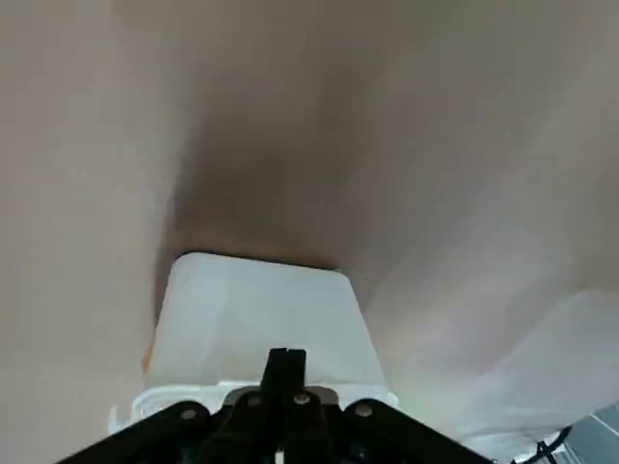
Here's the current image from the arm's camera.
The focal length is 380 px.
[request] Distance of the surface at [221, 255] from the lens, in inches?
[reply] That's 10.4 inches.
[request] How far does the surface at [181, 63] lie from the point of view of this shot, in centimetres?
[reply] Estimated at 17.5 centimetres.
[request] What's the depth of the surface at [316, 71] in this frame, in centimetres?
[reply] Looks like 18.7 centimetres.
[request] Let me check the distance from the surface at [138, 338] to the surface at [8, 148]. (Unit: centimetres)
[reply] Straight line: 18.2 centimetres.
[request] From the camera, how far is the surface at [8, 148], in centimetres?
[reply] Roughly 19.0 centimetres from the viewpoint.
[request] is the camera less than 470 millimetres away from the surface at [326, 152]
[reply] yes
